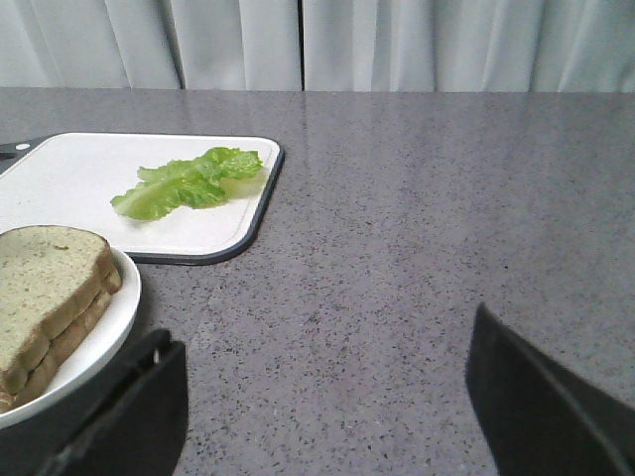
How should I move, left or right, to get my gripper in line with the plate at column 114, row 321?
left
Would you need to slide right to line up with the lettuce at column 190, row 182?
no
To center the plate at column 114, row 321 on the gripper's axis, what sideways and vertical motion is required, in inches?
left by 5.9 in, down by 4.7 in
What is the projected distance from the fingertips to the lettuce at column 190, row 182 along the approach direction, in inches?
14.8 in
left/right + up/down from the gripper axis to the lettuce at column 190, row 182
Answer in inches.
left by 5.2 in, down by 2.4 in
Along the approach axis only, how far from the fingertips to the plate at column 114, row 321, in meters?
0.211 m
